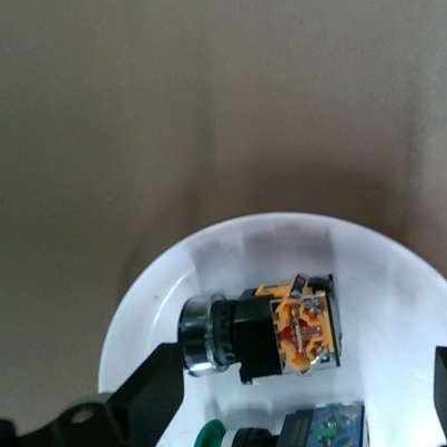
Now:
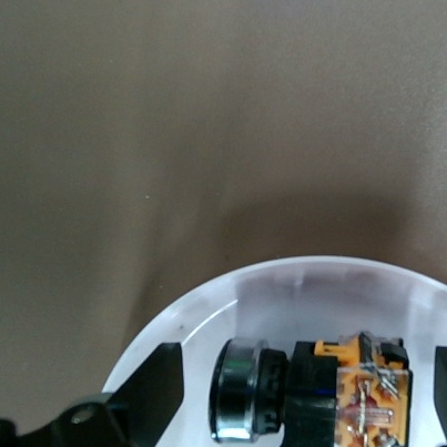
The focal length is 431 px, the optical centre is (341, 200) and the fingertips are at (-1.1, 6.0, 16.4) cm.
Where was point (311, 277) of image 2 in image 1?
[249, 236]
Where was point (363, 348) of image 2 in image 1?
[295, 285]
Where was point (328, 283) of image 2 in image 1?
[265, 238]
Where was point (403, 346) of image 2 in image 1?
[331, 279]
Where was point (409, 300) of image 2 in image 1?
[331, 241]
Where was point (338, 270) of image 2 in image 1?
[269, 225]
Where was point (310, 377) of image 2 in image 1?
[253, 313]
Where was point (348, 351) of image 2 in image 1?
[283, 288]
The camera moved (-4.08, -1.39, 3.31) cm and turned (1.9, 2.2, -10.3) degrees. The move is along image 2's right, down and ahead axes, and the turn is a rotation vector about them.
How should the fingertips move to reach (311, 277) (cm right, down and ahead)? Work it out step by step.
Match in image 1: (249, 236)
Lens distortion: small
Corrected for the turn = (249, 236) rotated by (-1.9, -2.2, 10.3) degrees = (225, 232)
Parallax in x = 225 − 311 = -86 px
Pixels from centre = 225 − 341 = -116 px
Depth = (focal length × move right − pixels from centre × move ahead) ÷ parallax = (431 × (-4.08) − (-116) × 3.31) ÷ (-86) = (-1758.48 − (-383.96)) ÷ (-86) = -1374.52 ÷ (-86) = 16.0 cm
Right of the camera = (x − centre x) × depth ÷ focal length = (311 − 341) × 16.0 ÷ 431 = -1.1 cm
Down from the camera = (y − centre y) × depth ÷ focal length = (277 − 200) × 16.0 ÷ 431 = 2.9 cm
Offset = (right, down, depth) − fingertips = (-1.1, 2.9, 16.0) − (-1.1, 6.0, 16.4) = (0.0, -3.1, -0.4) cm
Between the fingers? no
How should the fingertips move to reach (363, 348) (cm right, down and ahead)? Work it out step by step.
Match in image 1: (295, 285)
Lens distortion: small
Corrected for the turn = (295, 285) rotated by (-1.9, -2.2, 10.3) degrees = (262, 289)
Parallax in x = 262 − 363 = -101 px
Pixels from centre = 262 − 341 = -79 px
Depth = (focal length × move right − pixels from centre × move ahead) ÷ parallax = (431 × (-4.08) − (-79) × 3.31) ÷ (-101) = (-1758.48 − (-261.49)) ÷ (-101) = -1496.99 ÷ (-101) = 14.8 cm
Right of the camera = (x − centre x) × depth ÷ focal length = (363 − 341) × 14.8 ÷ 431 = 0.8 cm
Down from the camera = (y − centre y) × depth ÷ focal length = (348 − 200) × 14.8 ÷ 431 = 5.1 cm
Offset = (right, down, depth) − fingertips = (0.8, 5.1, 14.8) − (-1.1, 6.0, 16.4) = (1.9, -0.9, -1.6) cm
Between the fingers? yes
